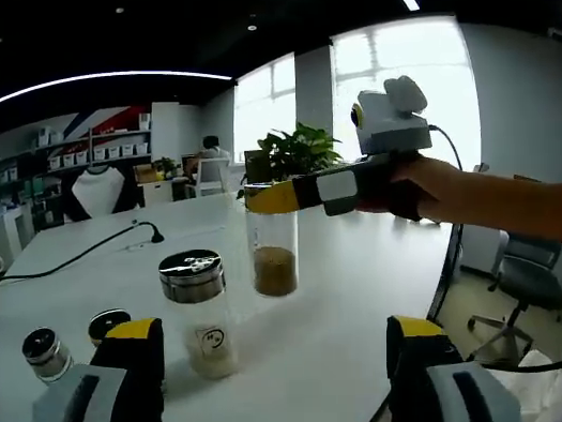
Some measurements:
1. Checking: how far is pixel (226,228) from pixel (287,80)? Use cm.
Roughly 310.6 centimeters.
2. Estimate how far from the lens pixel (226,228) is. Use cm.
Roughly 64.9 centimeters.
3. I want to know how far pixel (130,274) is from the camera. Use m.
Roughly 0.353 meters.
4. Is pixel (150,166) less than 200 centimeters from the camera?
No.
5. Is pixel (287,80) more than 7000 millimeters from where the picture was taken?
No.
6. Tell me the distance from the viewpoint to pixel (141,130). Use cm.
Roughly 391.2 centimeters.
